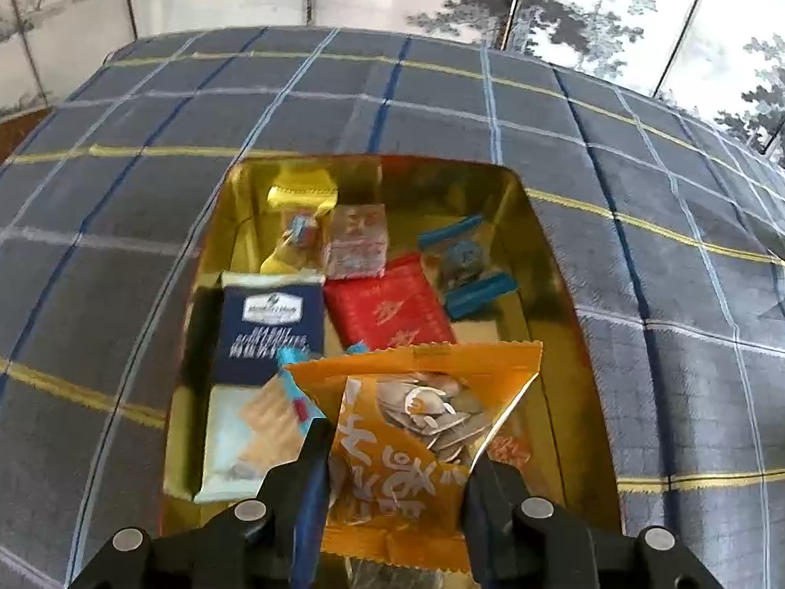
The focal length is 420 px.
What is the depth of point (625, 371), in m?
0.23
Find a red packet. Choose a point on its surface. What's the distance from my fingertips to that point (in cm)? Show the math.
Where the fingertips would meet: at (394, 433), depth: about 13.1 cm
Red packet: at (387, 311), depth: about 21.5 cm
Ahead = object depth - fingertip depth = 21.5 - 13.1 = 8.4 cm
Right of the fingertips: about -0.4 cm
Down from the fingertips: about -4.1 cm
Straight-line distance = sqrt(ahead^2 + right^2 + down^2) = sqrt(8.4^2 + (-0.4)^2 + (-4.1)^2) = 9.4 cm
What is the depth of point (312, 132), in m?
0.32
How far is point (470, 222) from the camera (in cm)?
25.2
